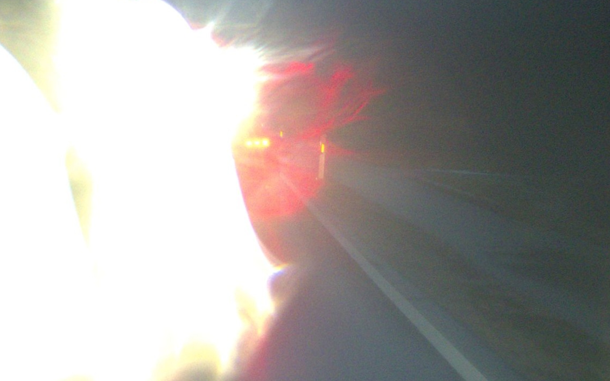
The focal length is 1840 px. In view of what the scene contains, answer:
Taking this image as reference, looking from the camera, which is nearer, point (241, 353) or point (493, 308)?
point (493, 308)

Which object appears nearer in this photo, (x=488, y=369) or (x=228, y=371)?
(x=488, y=369)

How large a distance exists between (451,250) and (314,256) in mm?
2322

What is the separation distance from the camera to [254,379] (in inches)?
929

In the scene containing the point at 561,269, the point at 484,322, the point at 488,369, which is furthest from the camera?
the point at 484,322

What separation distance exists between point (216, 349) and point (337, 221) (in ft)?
10.7

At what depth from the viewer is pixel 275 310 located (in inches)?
937

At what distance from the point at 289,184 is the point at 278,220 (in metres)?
0.48

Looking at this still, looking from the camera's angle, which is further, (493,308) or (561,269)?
(493,308)

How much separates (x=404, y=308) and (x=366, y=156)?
28455mm

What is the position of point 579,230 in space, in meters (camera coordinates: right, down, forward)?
(1.32, 0.19, 8.92)

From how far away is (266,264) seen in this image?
23839 millimetres

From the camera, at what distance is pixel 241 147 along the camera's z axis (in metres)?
23.7

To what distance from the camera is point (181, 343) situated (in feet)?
77.9

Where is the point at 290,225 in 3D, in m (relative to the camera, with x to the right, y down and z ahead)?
(-0.19, 0.44, 23.78)

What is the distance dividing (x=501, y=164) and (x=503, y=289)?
42.0 meters

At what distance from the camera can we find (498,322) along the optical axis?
14285 mm

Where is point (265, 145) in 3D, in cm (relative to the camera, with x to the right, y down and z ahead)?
(-50, -58, 2379)

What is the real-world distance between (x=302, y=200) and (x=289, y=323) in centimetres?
157

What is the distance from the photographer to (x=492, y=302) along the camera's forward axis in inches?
617

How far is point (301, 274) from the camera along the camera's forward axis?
2394 centimetres

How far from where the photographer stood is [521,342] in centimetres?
1317

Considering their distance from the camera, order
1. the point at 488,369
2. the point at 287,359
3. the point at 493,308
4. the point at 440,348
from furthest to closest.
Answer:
the point at 287,359 > the point at 493,308 > the point at 440,348 > the point at 488,369
